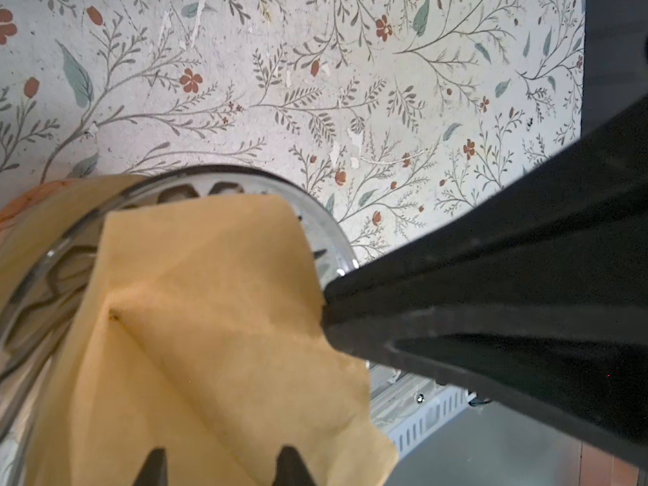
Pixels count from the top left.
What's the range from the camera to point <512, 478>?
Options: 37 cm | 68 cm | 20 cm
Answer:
68 cm
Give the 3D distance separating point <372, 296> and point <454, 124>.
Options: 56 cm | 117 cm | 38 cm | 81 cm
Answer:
38 cm
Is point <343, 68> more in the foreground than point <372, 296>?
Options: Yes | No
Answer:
No
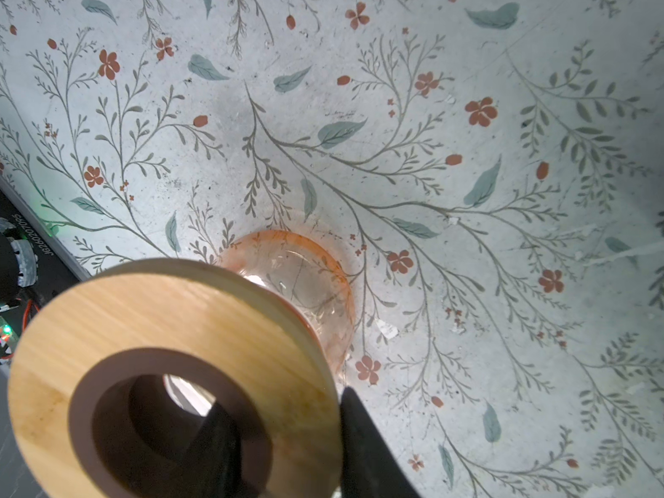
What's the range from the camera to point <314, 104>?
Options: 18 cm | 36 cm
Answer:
18 cm
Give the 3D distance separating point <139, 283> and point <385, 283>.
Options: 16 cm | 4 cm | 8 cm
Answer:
16 cm
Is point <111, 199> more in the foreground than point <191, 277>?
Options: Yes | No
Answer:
No
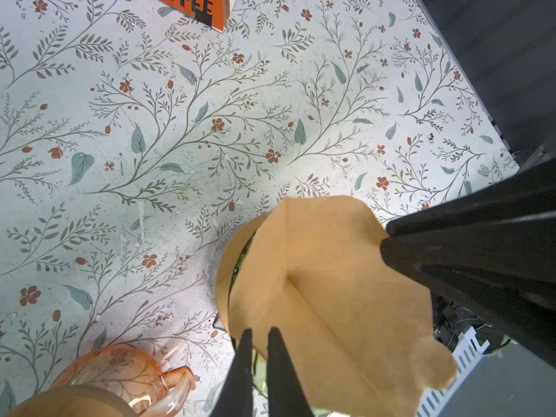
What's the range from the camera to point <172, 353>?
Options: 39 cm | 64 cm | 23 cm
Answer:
23 cm
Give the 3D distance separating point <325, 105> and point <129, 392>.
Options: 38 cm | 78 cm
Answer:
38 cm
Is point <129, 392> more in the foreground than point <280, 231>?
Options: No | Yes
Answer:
No
